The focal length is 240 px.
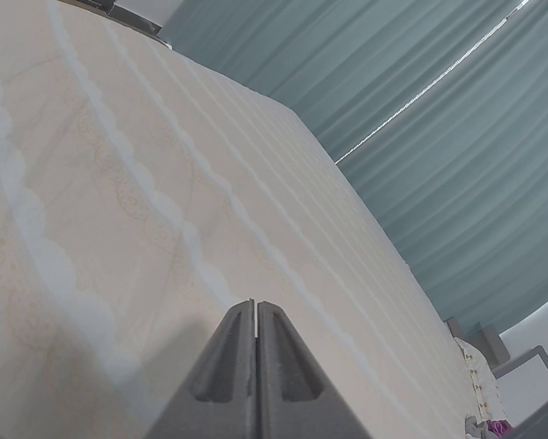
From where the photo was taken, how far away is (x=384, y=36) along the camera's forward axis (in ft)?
3.471

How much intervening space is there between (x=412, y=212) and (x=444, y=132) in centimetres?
48.6

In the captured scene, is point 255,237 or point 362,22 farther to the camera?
point 362,22

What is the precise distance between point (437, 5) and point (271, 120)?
136.9cm

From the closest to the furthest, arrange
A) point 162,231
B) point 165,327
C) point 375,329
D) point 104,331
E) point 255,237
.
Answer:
1. point 104,331
2. point 165,327
3. point 162,231
4. point 255,237
5. point 375,329

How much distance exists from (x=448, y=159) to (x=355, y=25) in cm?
92.6

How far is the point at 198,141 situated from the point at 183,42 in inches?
71.25

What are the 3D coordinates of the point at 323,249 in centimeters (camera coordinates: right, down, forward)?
(6.6, 4.1, 32.3)

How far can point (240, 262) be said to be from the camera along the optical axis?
0.178 m

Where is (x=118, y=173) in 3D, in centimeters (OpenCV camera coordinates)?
(-9.5, -2.6, 12.9)

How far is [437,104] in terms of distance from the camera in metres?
1.083

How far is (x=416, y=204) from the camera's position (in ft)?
4.237

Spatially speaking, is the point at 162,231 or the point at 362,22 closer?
the point at 162,231

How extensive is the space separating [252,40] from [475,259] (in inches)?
77.85

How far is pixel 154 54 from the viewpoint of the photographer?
0.260m

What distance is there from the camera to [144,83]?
202mm

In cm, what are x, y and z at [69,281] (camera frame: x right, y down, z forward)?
(-8.3, 2.9, 8.0)

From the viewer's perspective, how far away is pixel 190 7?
4.299ft

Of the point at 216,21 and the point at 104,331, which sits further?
the point at 216,21

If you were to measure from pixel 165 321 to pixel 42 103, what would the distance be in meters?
0.148

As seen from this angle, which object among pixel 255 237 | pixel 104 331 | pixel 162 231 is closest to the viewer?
pixel 104 331

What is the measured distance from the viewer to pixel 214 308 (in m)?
0.136

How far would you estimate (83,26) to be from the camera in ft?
0.523
